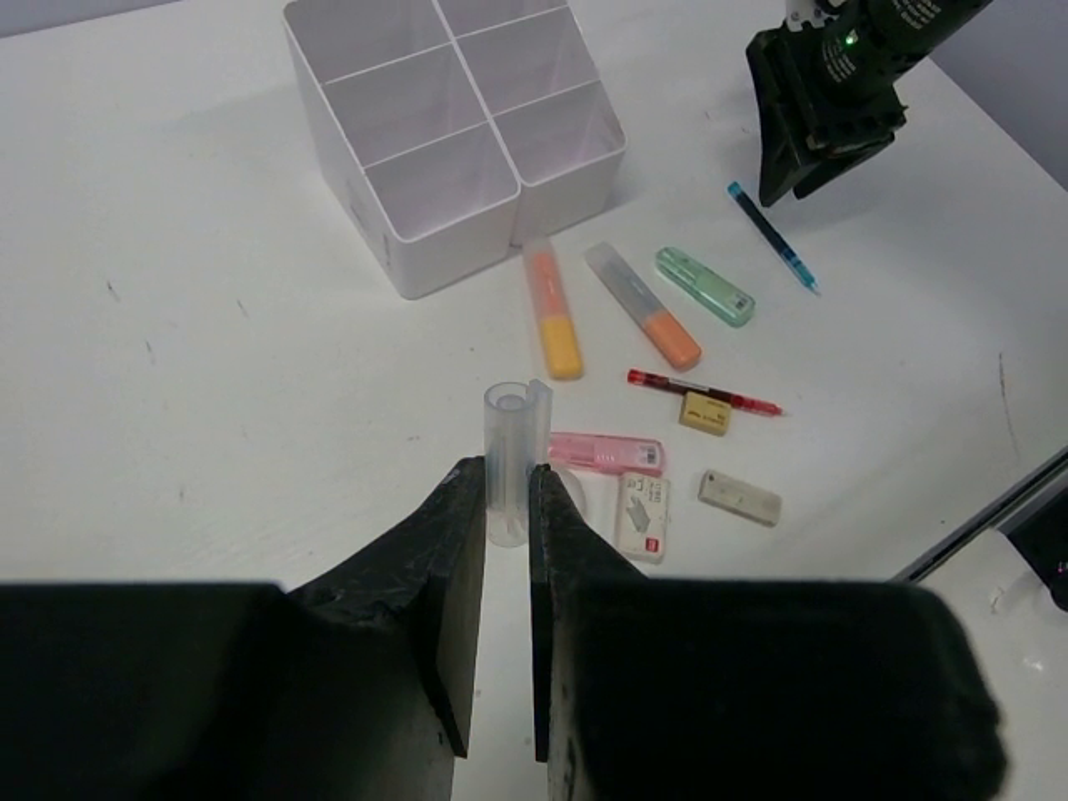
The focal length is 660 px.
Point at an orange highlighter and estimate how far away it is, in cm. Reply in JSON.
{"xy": [606, 262], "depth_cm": 49.6}
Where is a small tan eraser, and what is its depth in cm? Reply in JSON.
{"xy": [706, 416], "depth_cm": 45.5}
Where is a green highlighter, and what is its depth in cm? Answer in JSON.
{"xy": [736, 307], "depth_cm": 49.5}
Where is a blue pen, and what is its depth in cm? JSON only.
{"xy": [736, 191], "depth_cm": 56.0}
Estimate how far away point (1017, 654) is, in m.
0.424
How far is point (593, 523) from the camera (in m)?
0.424
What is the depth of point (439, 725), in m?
0.080
